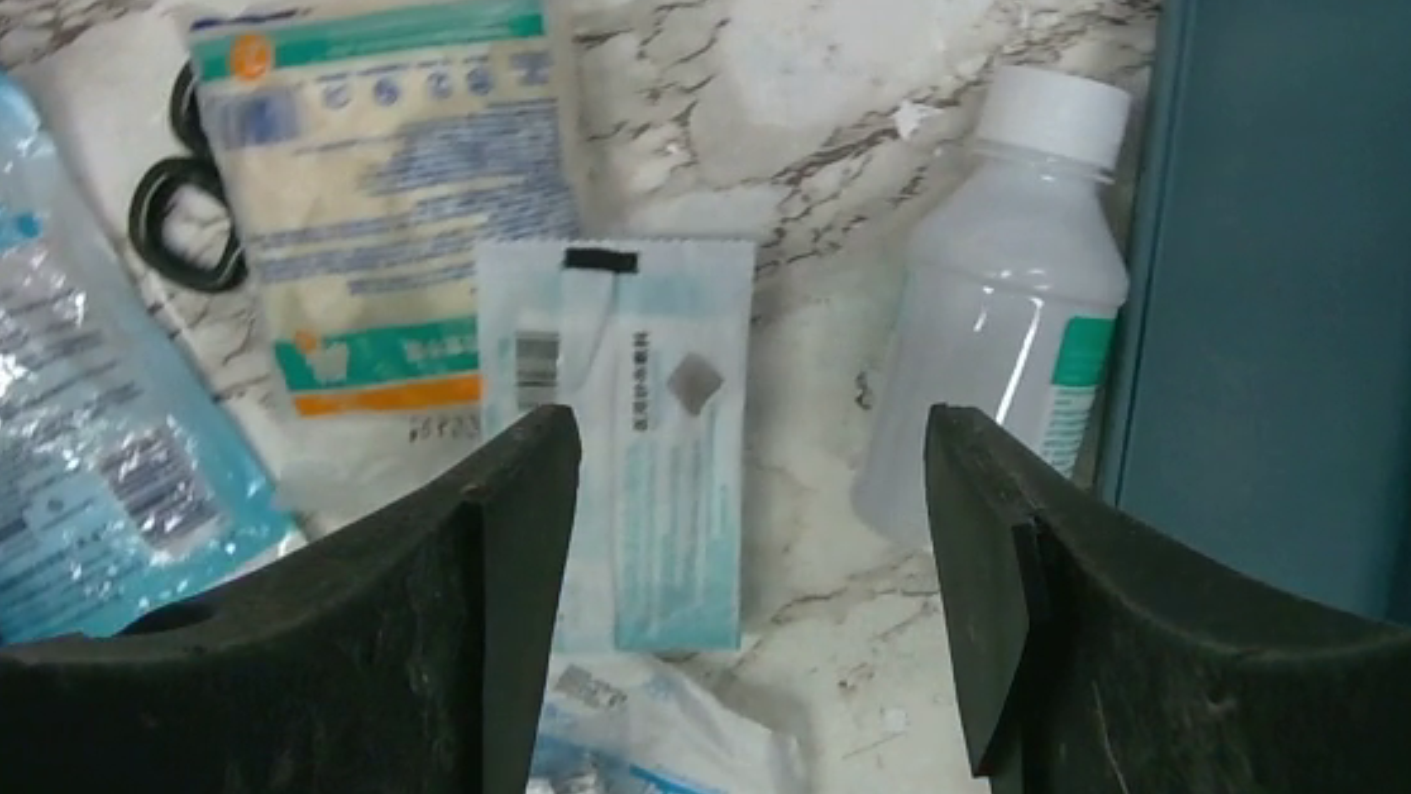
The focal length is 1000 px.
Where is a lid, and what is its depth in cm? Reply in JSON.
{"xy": [1040, 109], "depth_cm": 19.2}
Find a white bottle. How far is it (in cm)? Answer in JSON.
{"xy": [1020, 279], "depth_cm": 19.1}
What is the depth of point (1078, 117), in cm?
19.1
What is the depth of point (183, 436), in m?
0.246
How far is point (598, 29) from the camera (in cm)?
23.3
